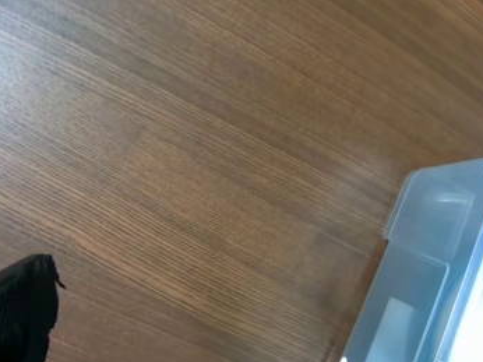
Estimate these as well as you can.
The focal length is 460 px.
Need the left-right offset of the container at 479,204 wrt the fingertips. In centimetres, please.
12.7 right
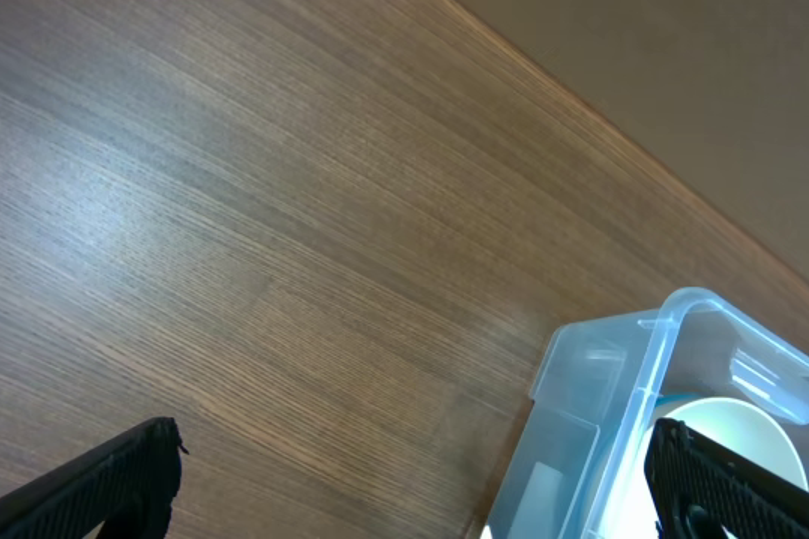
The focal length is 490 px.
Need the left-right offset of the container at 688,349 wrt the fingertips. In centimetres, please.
18.9 right
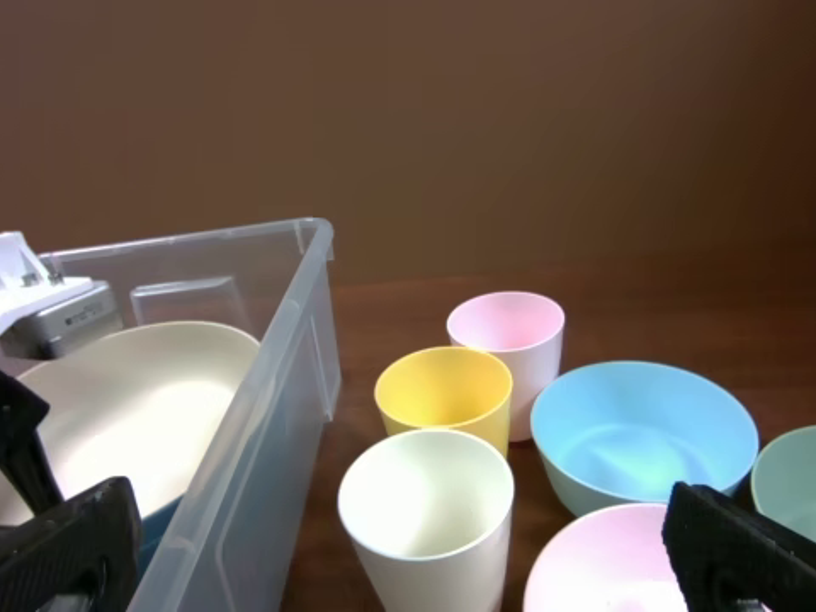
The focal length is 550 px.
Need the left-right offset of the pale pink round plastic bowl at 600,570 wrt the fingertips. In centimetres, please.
8.6 right
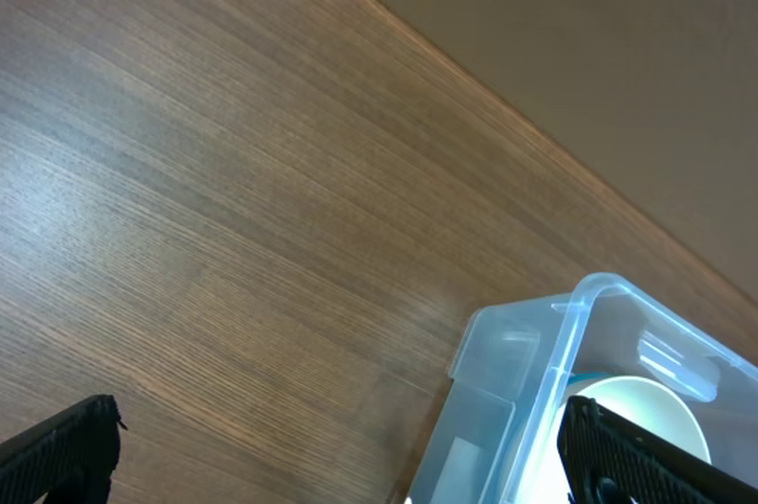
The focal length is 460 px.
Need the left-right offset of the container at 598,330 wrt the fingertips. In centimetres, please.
18.9 right
